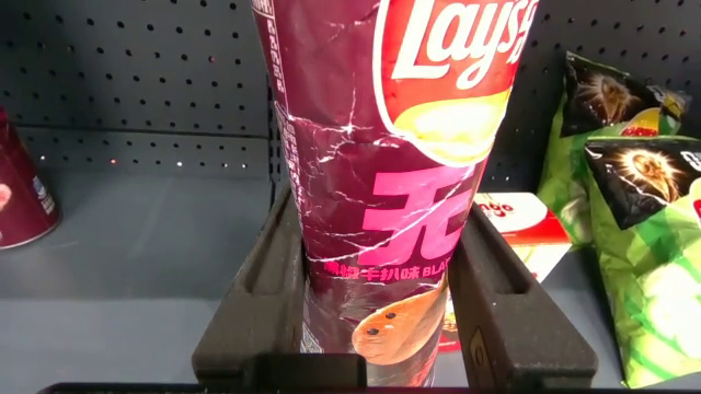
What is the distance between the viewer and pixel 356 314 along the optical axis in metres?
0.097

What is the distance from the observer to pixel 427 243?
83 millimetres

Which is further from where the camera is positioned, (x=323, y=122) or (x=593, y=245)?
(x=593, y=245)

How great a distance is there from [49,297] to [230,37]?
0.271m

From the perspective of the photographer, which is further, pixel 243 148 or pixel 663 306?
pixel 243 148

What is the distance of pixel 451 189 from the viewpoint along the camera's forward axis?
0.243 feet

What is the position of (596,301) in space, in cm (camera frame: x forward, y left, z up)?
(35.6, -24.8, -10.6)

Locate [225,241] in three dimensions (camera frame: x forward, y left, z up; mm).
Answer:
(364, 123, -46)

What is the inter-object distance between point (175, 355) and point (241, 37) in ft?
0.899

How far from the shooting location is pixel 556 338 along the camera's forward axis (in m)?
0.068

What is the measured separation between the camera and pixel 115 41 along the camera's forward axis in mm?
324

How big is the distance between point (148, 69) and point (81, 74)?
66 millimetres

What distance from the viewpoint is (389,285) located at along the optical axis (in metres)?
0.090

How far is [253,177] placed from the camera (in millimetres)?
429

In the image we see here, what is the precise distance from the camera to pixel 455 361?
29.4 centimetres

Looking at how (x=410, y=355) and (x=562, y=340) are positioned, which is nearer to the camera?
(x=562, y=340)

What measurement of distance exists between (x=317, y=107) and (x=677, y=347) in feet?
1.229

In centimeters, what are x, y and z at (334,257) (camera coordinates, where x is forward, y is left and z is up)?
(8.6, 0.3, -1.5)

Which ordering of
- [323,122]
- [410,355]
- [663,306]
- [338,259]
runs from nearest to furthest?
[323,122]
[338,259]
[410,355]
[663,306]

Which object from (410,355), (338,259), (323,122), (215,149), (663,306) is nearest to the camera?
(323,122)

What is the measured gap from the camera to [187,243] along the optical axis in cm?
35.8

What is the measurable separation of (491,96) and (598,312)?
1.250 feet

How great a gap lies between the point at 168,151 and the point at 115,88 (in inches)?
3.09
